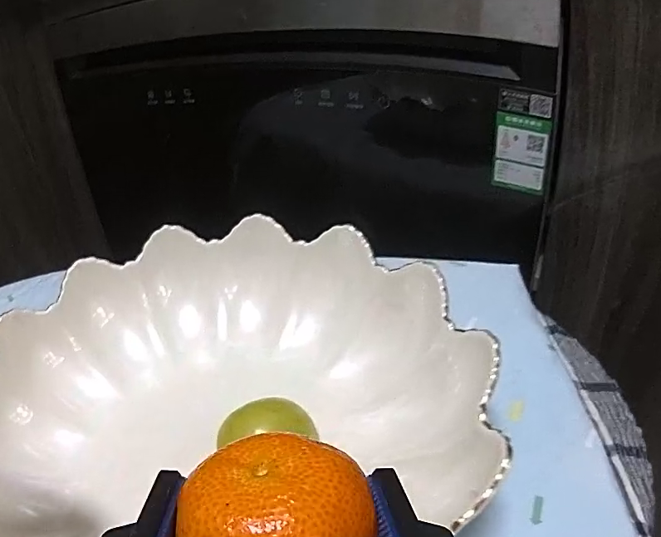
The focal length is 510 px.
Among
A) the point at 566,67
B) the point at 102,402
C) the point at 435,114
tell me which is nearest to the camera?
the point at 102,402

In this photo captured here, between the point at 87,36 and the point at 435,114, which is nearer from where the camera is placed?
the point at 435,114

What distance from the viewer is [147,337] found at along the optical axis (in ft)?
1.033

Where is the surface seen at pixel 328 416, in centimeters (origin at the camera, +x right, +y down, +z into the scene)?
(-0.1, 8.2, 27.9)

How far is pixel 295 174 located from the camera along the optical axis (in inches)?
20.26

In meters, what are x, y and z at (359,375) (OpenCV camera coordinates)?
(0.017, 0.061, 0.291)

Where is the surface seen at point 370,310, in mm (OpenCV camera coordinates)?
(23, 24, 297)

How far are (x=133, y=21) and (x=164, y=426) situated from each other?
0.440m

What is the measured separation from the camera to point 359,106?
0.442 metres

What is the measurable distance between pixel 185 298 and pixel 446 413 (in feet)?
0.607

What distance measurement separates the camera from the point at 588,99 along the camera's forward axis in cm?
34.5

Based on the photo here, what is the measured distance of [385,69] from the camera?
411mm

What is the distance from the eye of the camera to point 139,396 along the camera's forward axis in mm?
295

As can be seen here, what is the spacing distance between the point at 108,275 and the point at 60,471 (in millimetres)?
132

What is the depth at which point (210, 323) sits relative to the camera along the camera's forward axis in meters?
0.326

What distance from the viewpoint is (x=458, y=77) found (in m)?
0.385

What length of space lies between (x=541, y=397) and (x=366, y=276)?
0.416 ft

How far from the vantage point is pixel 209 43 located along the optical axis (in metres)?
0.469

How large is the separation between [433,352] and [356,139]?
10.34 inches

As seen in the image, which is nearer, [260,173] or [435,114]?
[435,114]

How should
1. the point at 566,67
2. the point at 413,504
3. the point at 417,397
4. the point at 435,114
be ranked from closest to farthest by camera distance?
the point at 413,504
the point at 417,397
the point at 566,67
the point at 435,114

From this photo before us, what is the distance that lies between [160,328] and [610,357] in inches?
16.18
